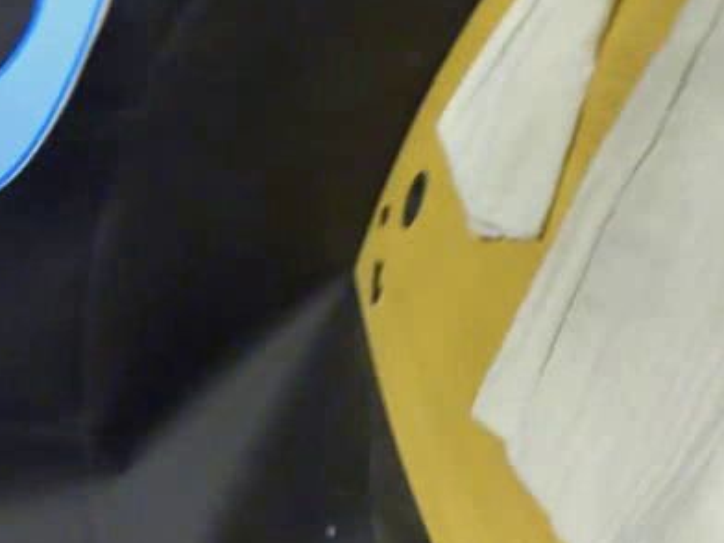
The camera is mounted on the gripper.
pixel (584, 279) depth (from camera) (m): 0.227
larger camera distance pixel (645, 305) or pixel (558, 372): pixel (558, 372)
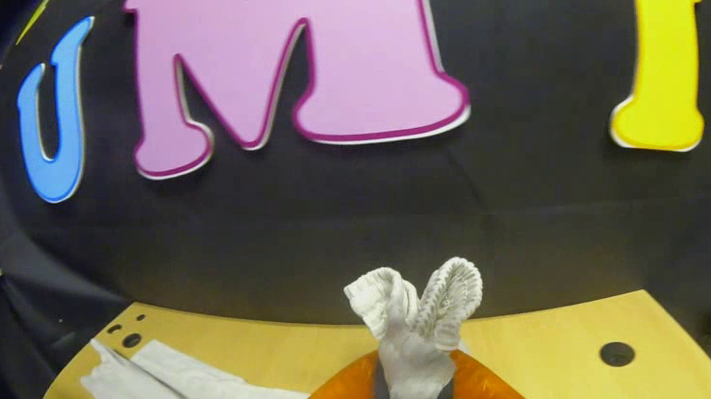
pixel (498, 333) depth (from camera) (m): 0.373
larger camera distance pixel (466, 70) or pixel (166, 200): pixel (166, 200)
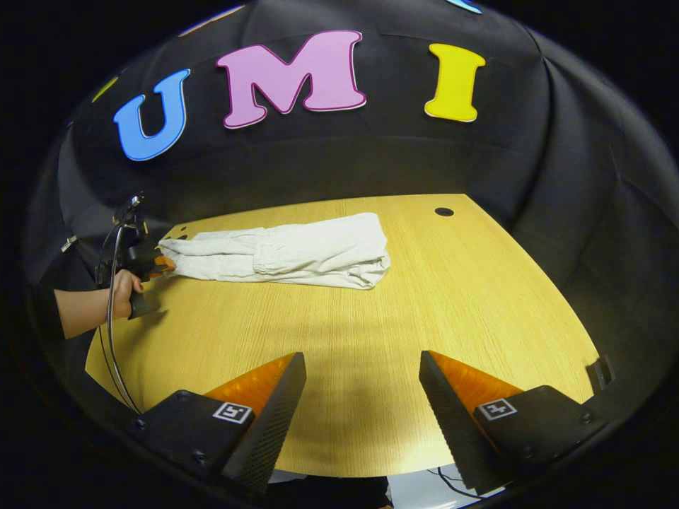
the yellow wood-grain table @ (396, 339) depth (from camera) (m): 0.300
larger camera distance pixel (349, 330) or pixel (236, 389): pixel (349, 330)
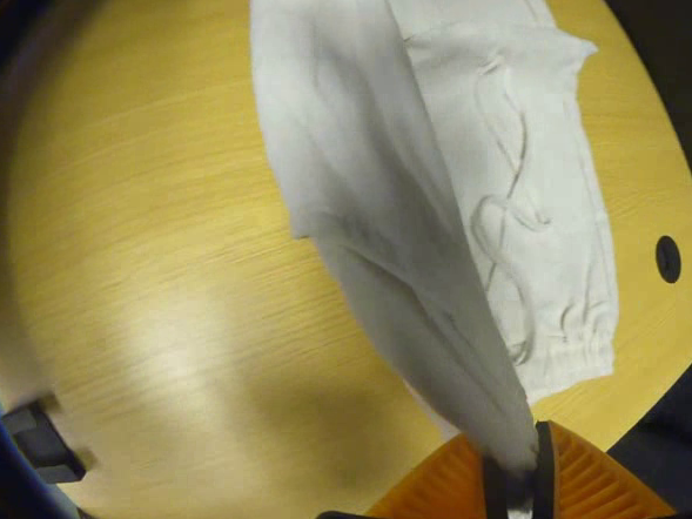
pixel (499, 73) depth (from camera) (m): 0.240
